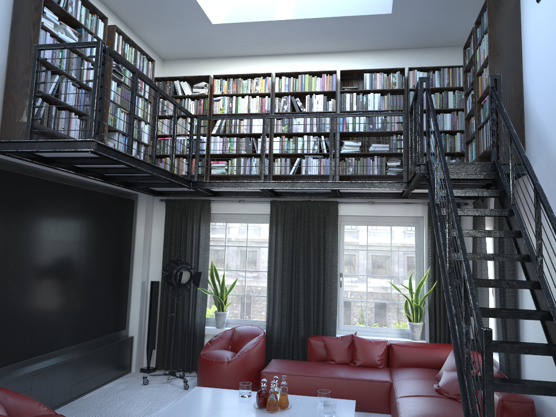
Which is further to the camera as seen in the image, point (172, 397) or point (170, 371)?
point (170, 371)

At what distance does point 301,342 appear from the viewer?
6296 mm

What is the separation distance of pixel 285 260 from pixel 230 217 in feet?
3.54

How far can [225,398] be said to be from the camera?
469cm

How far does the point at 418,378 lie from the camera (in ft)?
16.9

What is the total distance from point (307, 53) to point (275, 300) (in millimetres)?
3513

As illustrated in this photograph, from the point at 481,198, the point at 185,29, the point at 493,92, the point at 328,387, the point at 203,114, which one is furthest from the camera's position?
the point at 203,114

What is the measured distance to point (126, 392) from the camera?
5605 mm

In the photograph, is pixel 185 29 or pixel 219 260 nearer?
pixel 185 29

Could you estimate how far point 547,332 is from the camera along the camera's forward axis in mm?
2995

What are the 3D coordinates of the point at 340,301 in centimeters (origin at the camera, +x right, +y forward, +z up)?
(84, 651, -152)

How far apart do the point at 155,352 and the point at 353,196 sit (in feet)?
11.6

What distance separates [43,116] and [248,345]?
3.42 m

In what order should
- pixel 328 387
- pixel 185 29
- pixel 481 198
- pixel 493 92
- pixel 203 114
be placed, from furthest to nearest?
pixel 203 114, pixel 185 29, pixel 481 198, pixel 328 387, pixel 493 92

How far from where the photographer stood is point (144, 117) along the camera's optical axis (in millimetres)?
6134

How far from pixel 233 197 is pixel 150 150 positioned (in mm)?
1368

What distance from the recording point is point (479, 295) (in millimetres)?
5555

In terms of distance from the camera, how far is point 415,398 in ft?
14.5

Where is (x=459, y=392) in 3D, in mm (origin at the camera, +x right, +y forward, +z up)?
(1678, 4458, -1882)

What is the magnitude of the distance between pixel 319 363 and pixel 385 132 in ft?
9.95

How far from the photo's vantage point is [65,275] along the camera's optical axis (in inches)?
205

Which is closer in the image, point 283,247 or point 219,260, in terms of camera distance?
point 283,247

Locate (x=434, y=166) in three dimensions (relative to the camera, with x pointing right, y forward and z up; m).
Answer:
(1.30, 4.00, 0.19)
